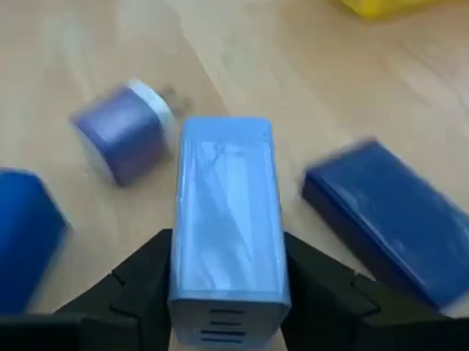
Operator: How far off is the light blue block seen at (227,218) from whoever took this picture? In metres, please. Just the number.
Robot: 0.082
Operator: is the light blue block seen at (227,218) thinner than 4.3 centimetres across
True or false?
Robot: True
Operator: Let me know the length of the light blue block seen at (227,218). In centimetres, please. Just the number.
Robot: 6.3
